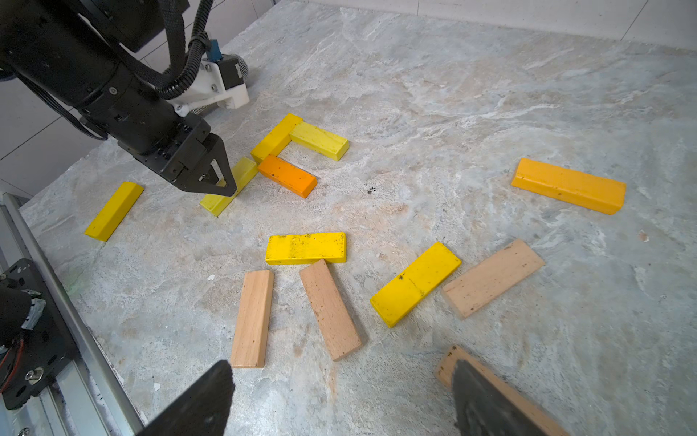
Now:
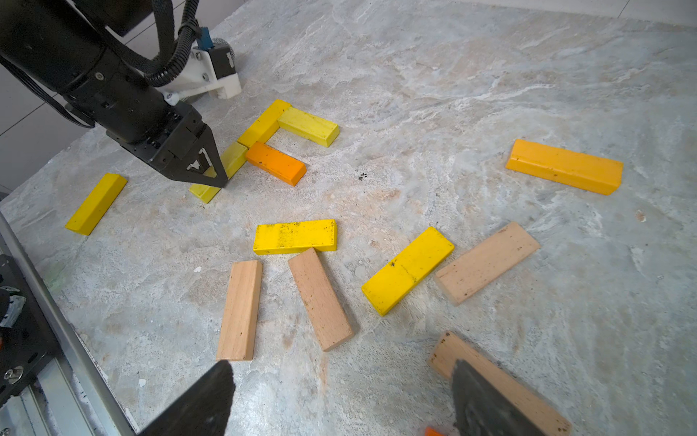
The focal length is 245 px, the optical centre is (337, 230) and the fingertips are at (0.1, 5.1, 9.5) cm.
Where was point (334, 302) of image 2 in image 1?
[344, 313]
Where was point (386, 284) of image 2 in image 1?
[395, 297]
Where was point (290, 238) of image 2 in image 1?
[301, 249]
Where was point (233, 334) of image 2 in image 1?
[245, 342]
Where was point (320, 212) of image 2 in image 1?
[330, 224]
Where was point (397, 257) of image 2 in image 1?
[405, 271]
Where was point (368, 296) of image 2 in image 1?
[377, 308]
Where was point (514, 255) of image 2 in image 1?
[520, 272]
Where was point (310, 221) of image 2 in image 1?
[321, 233]
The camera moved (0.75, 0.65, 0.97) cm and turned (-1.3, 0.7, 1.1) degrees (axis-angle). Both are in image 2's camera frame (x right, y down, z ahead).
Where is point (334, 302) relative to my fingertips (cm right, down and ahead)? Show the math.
Same point in image 1: (344, 313)
Lens distortion: small
Corrected for the turn = (344, 313) rotated by (1.3, -0.7, -1.1) degrees = (342, 307)
Disparity in x = 342 − 334 = 8 px, too small to triangulate
Depth ≈ 22.4 cm
Right of the camera ≈ -0.2 cm
Down from the camera ≈ 6.2 cm
From the fingertips = (right, down, depth) − fingertips = (-0.2, 6.2, 22.4) − (0.1, 5.1, 9.5) = (-0.3, 1.1, 12.9) cm
Would the fingertips close on that exact spot? no
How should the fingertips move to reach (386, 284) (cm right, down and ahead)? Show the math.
Same point in image 1: (395, 297)
Lens distortion: small
Corrected for the turn = (395, 297) rotated by (1.3, -0.7, -1.1) degrees = (393, 290)
Disparity in x = 393 − 386 = 7 px, too small to triangulate
Depth ≈ 22.2 cm
Right of the camera ≈ 4.5 cm
Down from the camera ≈ 4.6 cm
From the fingertips = (right, down, depth) − fingertips = (4.5, 4.6, 22.2) − (0.1, 5.1, 9.5) = (4.4, -0.5, 12.7) cm
Would the fingertips close on that exact spot? no
